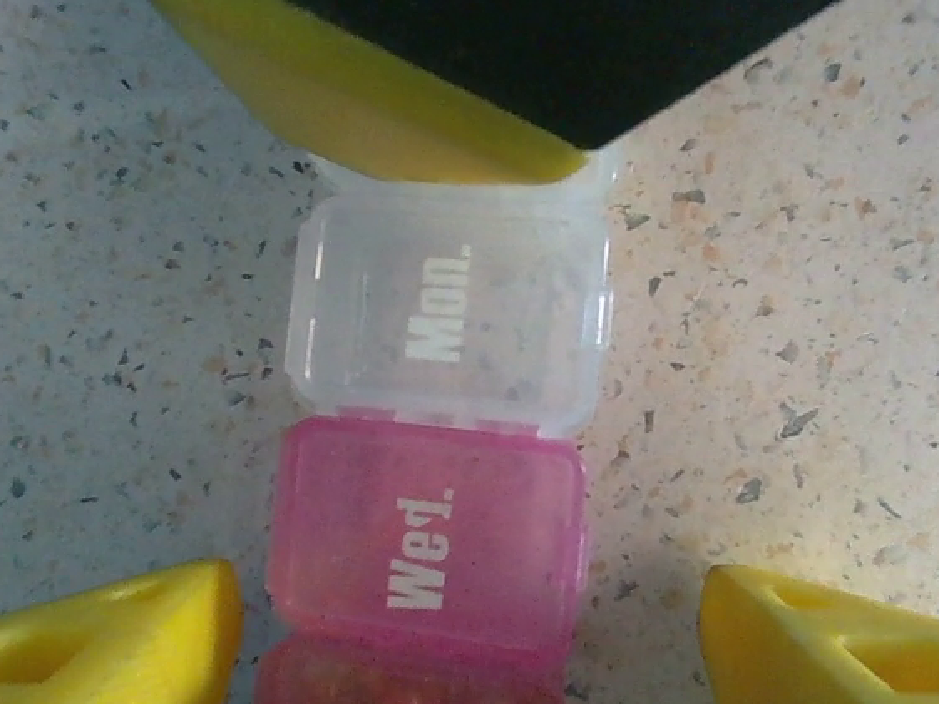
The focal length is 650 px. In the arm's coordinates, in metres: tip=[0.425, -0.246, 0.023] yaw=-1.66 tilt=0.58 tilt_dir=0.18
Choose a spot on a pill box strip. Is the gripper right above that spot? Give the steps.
Pill box strip: at (434, 445)
Going straight down, the gripper lands at: (467, 599)
Gap right in the image ≈ -0.002 m
Gap up in the image ≈ 0.023 m
Image right, in the arm's axes = (cos(yaw), sin(yaw)) = (cos(-1.66), sin(-1.66)) = (-0.089, -0.996)
Image up, in the arm's axes = (-sin(yaw), cos(yaw)) = (0.996, -0.089)
Move = gap right × image right + gap up × image up = -0.002 × (-0.089, -0.996) + 0.023 × (0.996, -0.089) = (0.023, 0.000) m
Goal = tip + move = (0.425, -0.246) + (0.023, 0.000) = (0.448, -0.246) m
Length of the move = √(0.023² + 0.000²) = 0.023 m
Lined up (within 0.02 m)? 0.023 ≥ 0.02, so no
